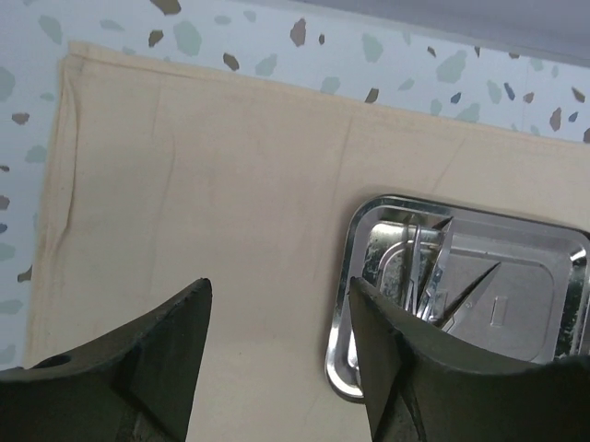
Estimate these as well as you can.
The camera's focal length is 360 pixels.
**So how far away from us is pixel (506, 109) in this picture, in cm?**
Looks like 30.6 cm.

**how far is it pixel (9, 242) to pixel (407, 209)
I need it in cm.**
About 27.9 cm apart.

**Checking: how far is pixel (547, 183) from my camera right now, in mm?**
Somewhere near 315 mm.

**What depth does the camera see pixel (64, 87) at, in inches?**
Roughly 9.2 in.

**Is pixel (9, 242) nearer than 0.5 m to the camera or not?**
Yes.

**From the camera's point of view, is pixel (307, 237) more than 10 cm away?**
Yes.

